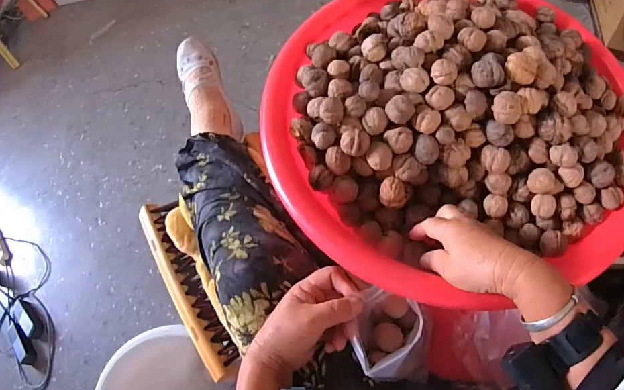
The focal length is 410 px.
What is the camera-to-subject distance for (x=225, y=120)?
0.755 metres

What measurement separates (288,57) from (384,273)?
1.055 ft

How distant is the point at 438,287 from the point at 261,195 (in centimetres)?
30.6

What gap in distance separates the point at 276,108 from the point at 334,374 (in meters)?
0.328

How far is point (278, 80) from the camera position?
1.747 ft

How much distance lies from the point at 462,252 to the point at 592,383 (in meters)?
0.179

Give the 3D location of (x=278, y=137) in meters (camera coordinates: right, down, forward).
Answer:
(-0.041, -0.070, 0.500)

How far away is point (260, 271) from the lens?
47.6cm

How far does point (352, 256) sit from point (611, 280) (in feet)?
1.798

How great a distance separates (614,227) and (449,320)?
249 millimetres

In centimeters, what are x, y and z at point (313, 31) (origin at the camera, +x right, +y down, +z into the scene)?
(-0.7, -23.6, 56.7)

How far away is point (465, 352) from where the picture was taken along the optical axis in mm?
500

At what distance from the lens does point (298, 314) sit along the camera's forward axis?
404mm

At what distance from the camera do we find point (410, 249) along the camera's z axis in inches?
19.33

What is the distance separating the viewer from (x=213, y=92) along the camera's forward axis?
0.763 metres

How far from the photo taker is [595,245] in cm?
40.3

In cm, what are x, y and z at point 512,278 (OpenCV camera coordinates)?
(17.7, 7.4, 33.0)

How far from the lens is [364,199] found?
0.501m
